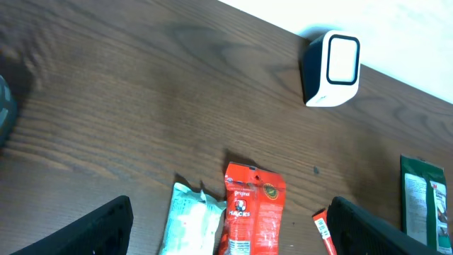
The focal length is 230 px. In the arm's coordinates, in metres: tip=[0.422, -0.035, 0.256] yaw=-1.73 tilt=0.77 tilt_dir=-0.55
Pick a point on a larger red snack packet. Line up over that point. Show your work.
Larger red snack packet: at (255, 185)
Going straight down, the gripper lands at: (163, 191)
Offset right in the image ~ 0.134 m
Offset up in the image ~ 0.011 m
Image right, in the arm's axes = (cos(yaw), sin(yaw)) = (cos(-1.73), sin(-1.73)) = (-0.159, -0.987)
Image up, in the arm's axes = (-sin(yaw), cos(yaw)) = (0.987, -0.159)
Move = offset right * image right + offset up * image up = 0.134 * (-0.159, -0.987) + 0.011 * (0.987, -0.159) = (-0.010, -0.134) m
Target = tip + move = (0.422, -0.035) + (-0.010, -0.134) = (0.412, -0.169) m
Length of the move = sqrt((-0.010)**2 + (-0.134)**2) = 0.134 m
Already lined up (within 0.02 m)? 0.134 >= 0.02, so no
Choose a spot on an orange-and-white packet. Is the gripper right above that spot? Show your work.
Orange-and-white packet: at (320, 218)
Going straight down, the gripper lands at: (163, 191)
Offset right in the image ~ 0.275 m
Offset up in the image ~ -0.046 m
Image right, in the arm's axes = (cos(yaw), sin(yaw)) = (cos(-1.73), sin(-1.73)) = (-0.159, -0.987)
Image up, in the arm's axes = (-sin(yaw), cos(yaw)) = (0.987, -0.159)
Move = offset right * image right + offset up * image up = 0.275 * (-0.159, -0.987) + (-0.046) * (0.987, -0.159) = (-0.089, -0.264) m
Target = tip + move = (0.422, -0.035) + (-0.089, -0.264) = (0.333, -0.299) m
Length of the move = sqrt((-0.089)**2 + (-0.264)**2) = 0.279 m
Lined up (within 0.02 m)? 0.279 >= 0.02, so no
